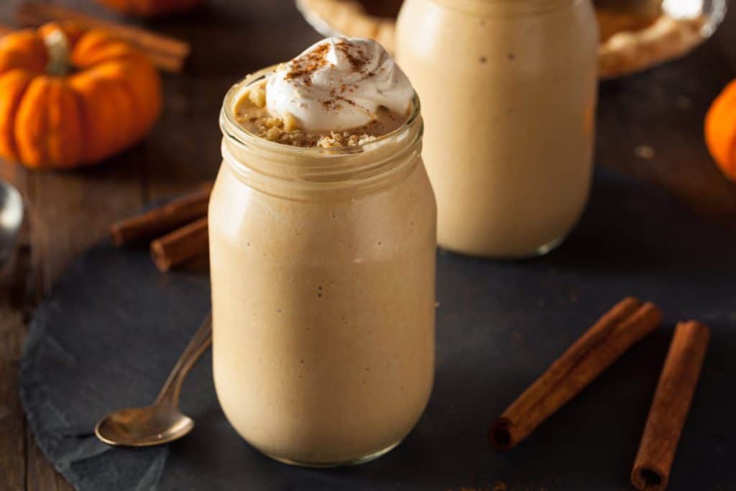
Question: larger object among the beige creamy drink at column 324, row 264 and the jar rim at column 276, row 146?
A: the beige creamy drink B: the jar rim
Answer: A

Question: Before I pick it up, is the beige creamy drink at column 324, row 264 wider than 0.11 metres?
A: No B: Yes
Answer: A

Question: Using depth, how far is the beige creamy drink at column 324, row 264 from the jar rim at column 276, row 146?
A: 0.04 metres B: 0.02 metres
Answer: A

